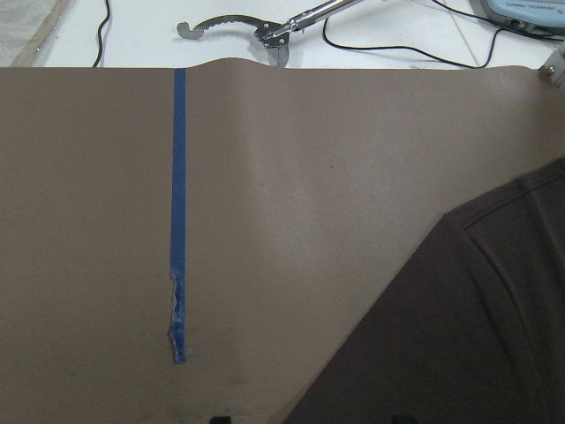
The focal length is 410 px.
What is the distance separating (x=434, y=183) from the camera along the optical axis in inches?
13.16

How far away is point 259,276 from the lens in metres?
0.277

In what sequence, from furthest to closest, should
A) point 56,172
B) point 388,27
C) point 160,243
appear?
point 388,27, point 56,172, point 160,243

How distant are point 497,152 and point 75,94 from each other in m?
0.365

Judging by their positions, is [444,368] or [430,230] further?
[430,230]

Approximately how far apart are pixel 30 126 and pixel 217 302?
0.684 feet

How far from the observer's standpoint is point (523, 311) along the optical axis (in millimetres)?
282

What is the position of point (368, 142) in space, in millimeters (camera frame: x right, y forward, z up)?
(73, 349, 61)

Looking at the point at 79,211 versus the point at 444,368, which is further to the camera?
the point at 79,211

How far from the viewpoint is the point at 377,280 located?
0.285 meters

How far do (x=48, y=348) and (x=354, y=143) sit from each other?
0.264m

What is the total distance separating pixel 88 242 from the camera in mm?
277

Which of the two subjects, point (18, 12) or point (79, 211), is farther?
point (18, 12)

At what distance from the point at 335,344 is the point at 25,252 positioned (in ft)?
0.692

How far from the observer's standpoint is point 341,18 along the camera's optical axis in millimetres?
610

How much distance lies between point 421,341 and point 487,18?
59.6 cm

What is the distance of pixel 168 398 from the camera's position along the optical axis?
0.764ft

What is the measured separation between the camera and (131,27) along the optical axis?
21.62 inches

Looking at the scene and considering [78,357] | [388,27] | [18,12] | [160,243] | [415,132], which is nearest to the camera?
[78,357]

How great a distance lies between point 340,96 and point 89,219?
23.5cm

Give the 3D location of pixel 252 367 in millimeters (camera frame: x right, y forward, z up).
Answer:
(-18, 246, -92)

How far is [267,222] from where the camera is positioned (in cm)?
29.9

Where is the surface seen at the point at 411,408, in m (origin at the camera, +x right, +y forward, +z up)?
(0.076, 0.243, -0.115)
